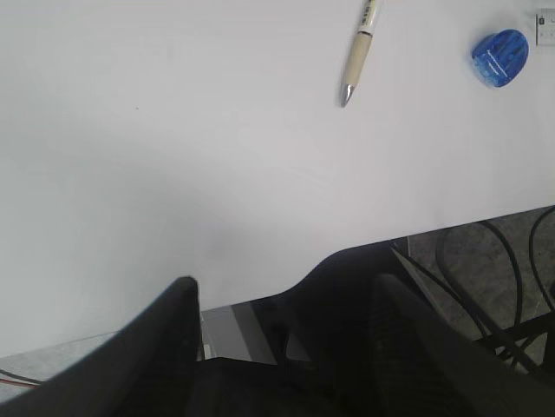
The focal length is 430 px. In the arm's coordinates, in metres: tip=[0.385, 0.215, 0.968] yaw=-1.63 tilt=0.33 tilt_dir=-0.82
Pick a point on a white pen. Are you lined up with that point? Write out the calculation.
White pen: at (362, 39)
Going straight down, the gripper lands at: (219, 203)
Error right in the picture: about 0.106 m
Error up in the picture: about 0.120 m
Picture right, in the arm's axes = (cos(yaw), sin(yaw)) = (cos(-1.63), sin(-1.63)) = (-0.059, -0.998)
Picture up, in the arm's axes = (-sin(yaw), cos(yaw)) = (0.998, -0.059)
Move = error right * picture right + error up * picture up = 0.106 * (-0.059, -0.998) + 0.120 * (0.998, -0.059) = (0.114, -0.113) m
Goal = tip + move = (0.385, 0.215) + (0.114, -0.113) = (0.499, 0.102) m
Length of the move = sqrt(0.114^2 + (-0.113)^2) = 0.161 m
Lined up (within 0.02 m)? 0.161 >= 0.02, so no
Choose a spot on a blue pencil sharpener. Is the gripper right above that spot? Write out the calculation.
Blue pencil sharpener: at (499, 56)
Going straight down, the gripper lands at: (219, 203)
Error right in the picture: about 0.219 m
Error up in the picture: about 0.112 m
Picture right, in the arm's axes = (cos(yaw), sin(yaw)) = (cos(-1.63), sin(-1.63)) = (-0.059, -0.998)
Picture up, in the arm's axes = (-sin(yaw), cos(yaw)) = (0.998, -0.059)
Move = error right * picture right + error up * picture up = 0.219 * (-0.059, -0.998) + 0.112 * (0.998, -0.059) = (0.099, -0.225) m
Goal = tip + move = (0.385, 0.215) + (0.099, -0.225) = (0.484, -0.010) m
Length of the move = sqrt(0.099^2 + (-0.225)^2) = 0.246 m
Lined up (within 0.02 m)? 0.246 >= 0.02, so no
